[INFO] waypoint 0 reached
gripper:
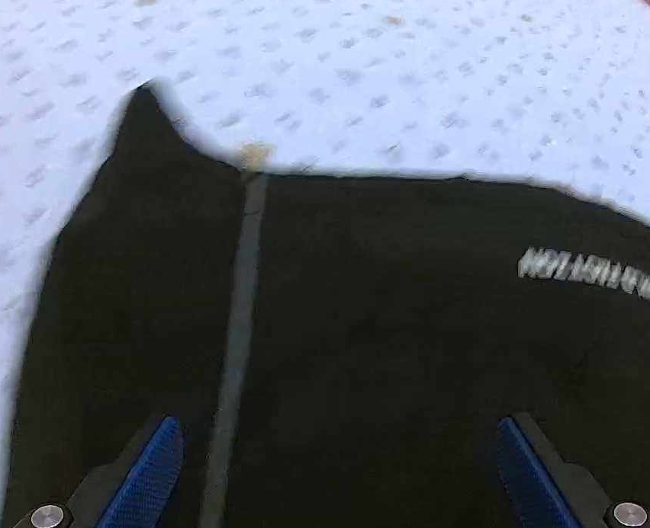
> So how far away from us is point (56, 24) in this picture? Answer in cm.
33.9 cm or so.
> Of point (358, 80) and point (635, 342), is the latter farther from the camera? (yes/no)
No
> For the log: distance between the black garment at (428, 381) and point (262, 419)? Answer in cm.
It's about 7.6 cm.
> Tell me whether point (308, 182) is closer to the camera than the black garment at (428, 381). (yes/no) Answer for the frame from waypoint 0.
No
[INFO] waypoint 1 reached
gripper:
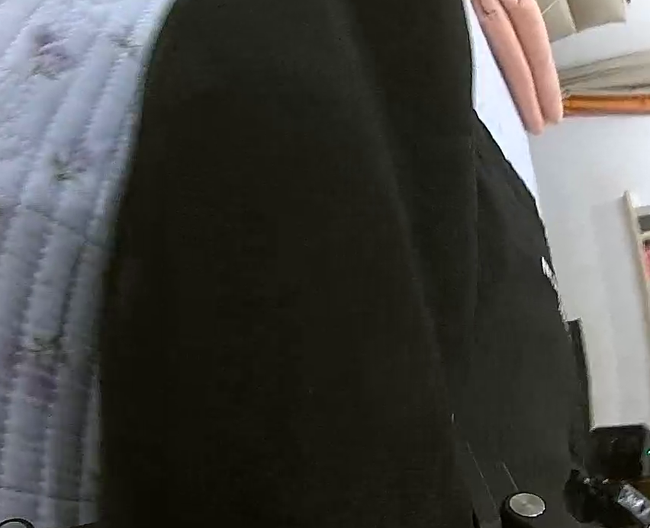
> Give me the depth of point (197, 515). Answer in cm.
6.2 cm or so.
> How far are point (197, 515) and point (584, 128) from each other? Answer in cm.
My estimate is 273.2 cm.
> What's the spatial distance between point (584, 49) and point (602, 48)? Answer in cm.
That's roughly 11.2 cm.
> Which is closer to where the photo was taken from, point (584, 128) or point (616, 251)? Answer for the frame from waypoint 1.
point (616, 251)
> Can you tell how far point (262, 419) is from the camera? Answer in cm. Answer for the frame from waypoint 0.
The depth is 19.0 cm.
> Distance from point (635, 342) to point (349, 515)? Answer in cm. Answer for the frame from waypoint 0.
Around 18.0 cm.
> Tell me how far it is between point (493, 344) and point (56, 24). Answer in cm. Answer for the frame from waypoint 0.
Around 43.8 cm.
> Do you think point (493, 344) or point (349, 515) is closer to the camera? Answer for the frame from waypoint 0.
Point (349, 515), by the look of it.
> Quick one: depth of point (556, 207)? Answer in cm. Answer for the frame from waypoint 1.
About 215.4 cm.
